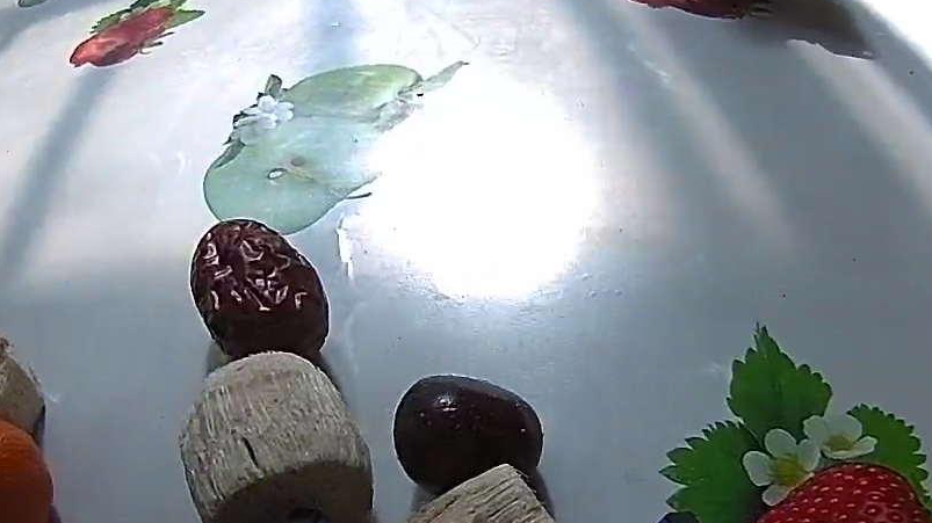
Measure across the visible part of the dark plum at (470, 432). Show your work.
Real size ≈ 2.7 cm
Opposite edges: (394, 438), (542, 428)
Size in the image = √((542 - 394)² + (438 - 428)²) = 148 px
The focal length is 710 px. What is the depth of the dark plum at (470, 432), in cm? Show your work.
Distance from the camera = focal length · real size / size in the image = 710 · 2.7 / 148 = 13.0 cm
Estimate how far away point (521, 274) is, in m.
0.172
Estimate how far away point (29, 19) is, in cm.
35.3
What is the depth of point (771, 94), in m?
0.214
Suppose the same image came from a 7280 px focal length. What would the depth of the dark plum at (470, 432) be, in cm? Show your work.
Distance from the camera = focal length · real size / size in the image = 7280 · 2.7 / 148 = 132.8 cm
